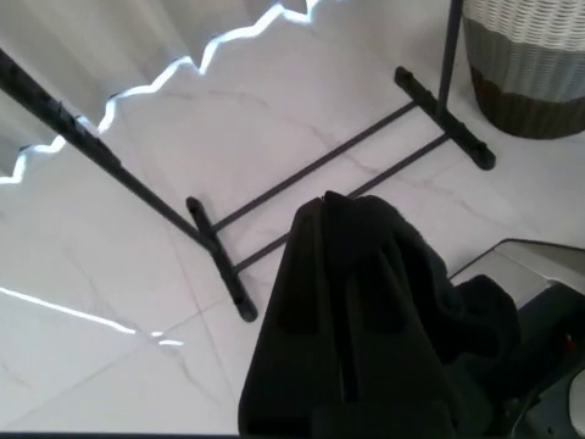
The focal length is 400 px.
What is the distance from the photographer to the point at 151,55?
1.315 metres

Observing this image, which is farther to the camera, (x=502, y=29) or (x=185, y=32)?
(x=185, y=32)

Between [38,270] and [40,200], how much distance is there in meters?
0.245

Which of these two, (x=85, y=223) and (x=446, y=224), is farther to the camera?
(x=85, y=223)

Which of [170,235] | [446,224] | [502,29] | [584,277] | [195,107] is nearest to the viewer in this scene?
[584,277]

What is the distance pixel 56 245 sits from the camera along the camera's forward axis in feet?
3.922

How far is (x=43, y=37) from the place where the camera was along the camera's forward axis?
3.637 feet

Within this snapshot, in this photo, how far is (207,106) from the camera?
129.8 centimetres

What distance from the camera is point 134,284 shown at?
1086mm

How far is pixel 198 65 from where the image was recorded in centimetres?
136.3

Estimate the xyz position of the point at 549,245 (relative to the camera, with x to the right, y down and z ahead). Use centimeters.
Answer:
(42.7, 4.4, 65.9)

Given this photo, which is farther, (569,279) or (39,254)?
(39,254)

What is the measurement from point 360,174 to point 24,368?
40.84 inches

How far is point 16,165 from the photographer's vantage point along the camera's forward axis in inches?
52.85

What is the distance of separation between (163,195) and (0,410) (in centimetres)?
70.0

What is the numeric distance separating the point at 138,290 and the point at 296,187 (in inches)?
20.27

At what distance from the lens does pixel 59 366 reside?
1.033 metres

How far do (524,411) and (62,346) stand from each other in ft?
3.563

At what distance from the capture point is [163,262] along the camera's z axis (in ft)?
3.586

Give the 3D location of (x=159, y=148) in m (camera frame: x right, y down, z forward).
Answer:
(-0.427, -0.229, 1.271)

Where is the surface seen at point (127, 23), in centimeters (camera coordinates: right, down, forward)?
(-50.2, -59.6, 120.0)

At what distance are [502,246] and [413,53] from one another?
0.763 metres

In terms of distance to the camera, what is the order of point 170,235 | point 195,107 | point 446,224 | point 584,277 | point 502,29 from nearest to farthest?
point 584,277 < point 502,29 < point 446,224 < point 170,235 < point 195,107
